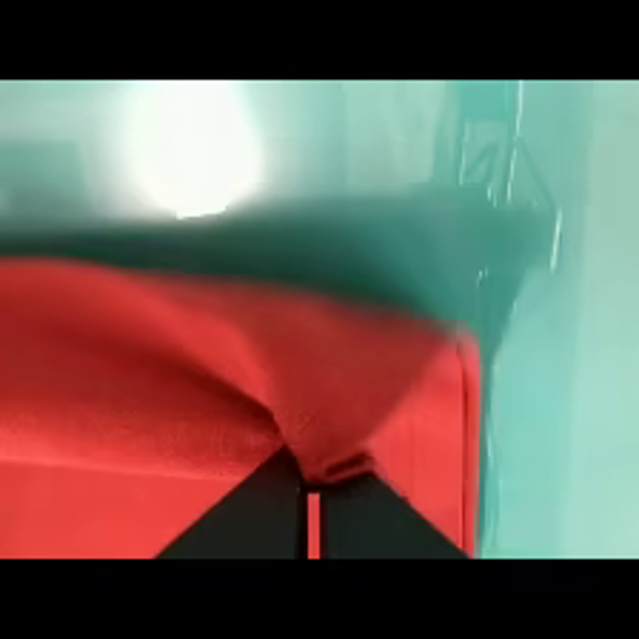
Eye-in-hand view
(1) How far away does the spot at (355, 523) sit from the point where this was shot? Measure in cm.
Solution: 12.2 centimeters.
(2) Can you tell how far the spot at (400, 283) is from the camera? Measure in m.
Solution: 0.219 meters.
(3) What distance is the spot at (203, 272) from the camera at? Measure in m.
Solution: 0.231 meters.
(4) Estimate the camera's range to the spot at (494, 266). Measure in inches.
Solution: 9.2 inches.
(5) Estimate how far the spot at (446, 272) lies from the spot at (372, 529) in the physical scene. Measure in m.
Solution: 0.123 meters.
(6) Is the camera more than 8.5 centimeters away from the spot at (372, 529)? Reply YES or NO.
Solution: YES.
